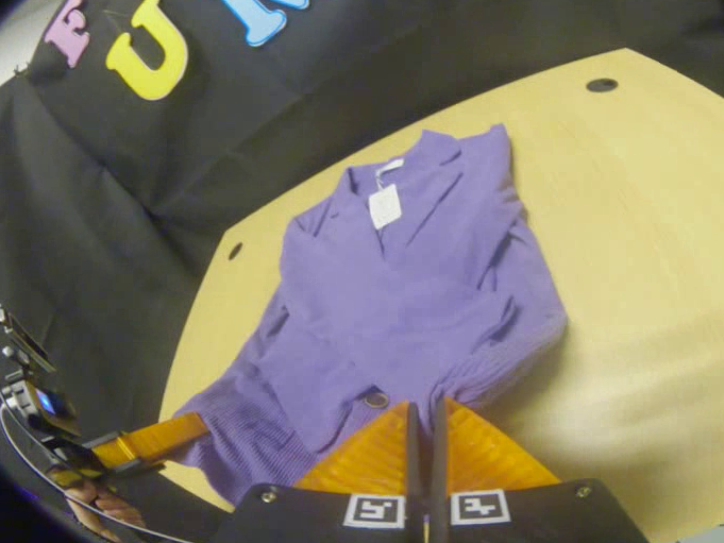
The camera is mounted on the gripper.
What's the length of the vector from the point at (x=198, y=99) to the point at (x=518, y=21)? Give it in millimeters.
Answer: approximately 705 mm
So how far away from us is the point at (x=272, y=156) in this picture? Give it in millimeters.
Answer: approximately 760 mm
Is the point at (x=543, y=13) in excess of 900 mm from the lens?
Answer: no
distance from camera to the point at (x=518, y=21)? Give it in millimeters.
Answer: approximately 395 mm
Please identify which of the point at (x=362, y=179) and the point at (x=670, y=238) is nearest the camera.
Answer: the point at (x=670, y=238)
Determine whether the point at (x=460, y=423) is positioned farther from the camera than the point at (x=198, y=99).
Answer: no
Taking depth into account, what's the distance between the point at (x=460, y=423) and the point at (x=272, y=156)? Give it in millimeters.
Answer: approximately 788 mm
